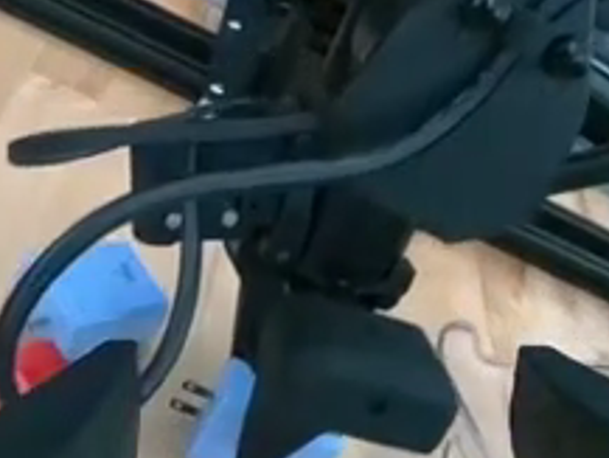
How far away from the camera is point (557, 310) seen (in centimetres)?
65.9

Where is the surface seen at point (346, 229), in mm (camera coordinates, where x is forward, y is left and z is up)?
(326, -14, 0)

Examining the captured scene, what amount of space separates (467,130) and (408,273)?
107 mm

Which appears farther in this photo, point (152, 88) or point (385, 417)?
point (152, 88)

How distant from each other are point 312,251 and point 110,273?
12.4 cm

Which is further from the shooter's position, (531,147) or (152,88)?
(152,88)

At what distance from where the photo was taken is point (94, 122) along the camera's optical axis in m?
0.541

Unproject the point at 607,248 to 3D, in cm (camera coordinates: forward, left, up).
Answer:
(73.2, -23.6, -1.5)

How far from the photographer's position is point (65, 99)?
21.44 inches

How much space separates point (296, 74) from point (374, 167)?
374mm

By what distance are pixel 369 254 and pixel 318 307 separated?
2.7 centimetres

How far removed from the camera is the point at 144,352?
16.15 inches

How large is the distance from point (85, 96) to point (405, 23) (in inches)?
14.19

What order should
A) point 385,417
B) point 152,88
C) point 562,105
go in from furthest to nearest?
point 152,88 → point 385,417 → point 562,105

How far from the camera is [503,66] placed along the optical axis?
0.238 meters

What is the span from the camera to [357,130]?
0.249 m

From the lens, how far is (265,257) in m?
0.329

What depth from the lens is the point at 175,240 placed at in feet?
1.116

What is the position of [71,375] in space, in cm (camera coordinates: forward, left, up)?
(9.3, 2.4, -1.5)

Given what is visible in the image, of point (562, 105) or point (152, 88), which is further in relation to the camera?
point (152, 88)

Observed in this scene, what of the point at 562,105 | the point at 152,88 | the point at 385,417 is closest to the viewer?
the point at 562,105

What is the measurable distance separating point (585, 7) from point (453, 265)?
0.397m

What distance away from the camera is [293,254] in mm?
329
